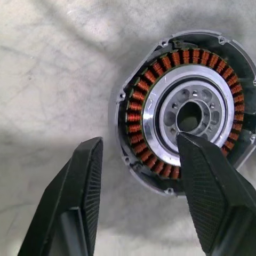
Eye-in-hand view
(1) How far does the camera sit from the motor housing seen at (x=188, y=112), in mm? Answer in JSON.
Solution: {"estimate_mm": 127}
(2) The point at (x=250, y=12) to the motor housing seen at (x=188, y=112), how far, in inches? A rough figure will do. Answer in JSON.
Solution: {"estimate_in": 3}
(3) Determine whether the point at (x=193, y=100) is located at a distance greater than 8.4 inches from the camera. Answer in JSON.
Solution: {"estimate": false}
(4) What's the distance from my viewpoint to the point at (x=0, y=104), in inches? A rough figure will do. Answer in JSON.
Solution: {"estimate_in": 4}
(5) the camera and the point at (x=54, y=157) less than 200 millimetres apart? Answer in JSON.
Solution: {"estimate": true}
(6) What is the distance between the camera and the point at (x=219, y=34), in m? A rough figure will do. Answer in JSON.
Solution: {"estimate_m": 0.12}
